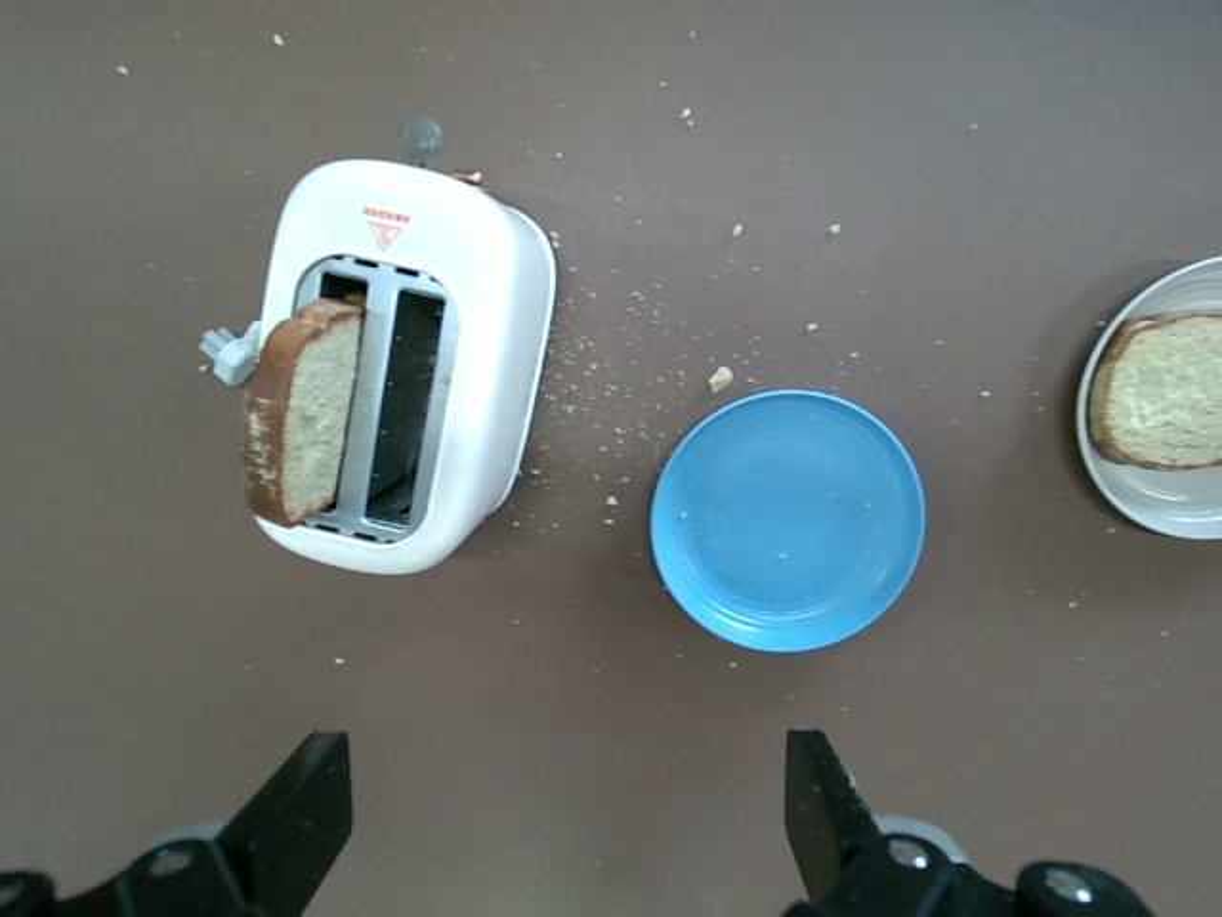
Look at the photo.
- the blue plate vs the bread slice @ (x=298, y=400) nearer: bread slice
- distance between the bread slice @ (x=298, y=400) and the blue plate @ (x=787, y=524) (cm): 36.0
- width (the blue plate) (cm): 19.8
